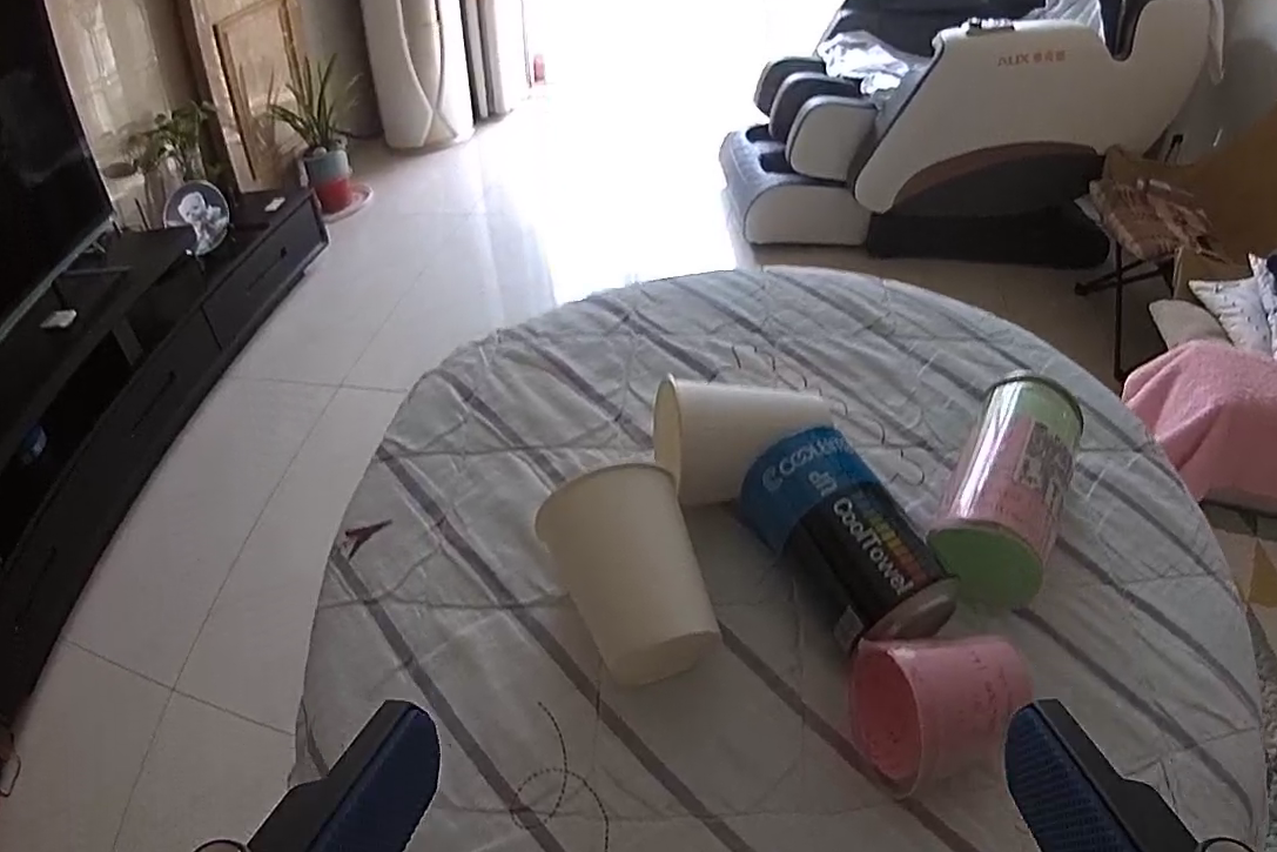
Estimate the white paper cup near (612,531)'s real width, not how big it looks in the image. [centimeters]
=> About 5.9 cm.
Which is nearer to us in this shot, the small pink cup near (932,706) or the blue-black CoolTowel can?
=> The small pink cup.
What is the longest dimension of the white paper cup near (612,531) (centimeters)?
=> About 9.9 cm.
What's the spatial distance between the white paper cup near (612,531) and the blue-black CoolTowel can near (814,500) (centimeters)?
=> About 9.7 cm.
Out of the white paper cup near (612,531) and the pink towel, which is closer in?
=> The white paper cup.
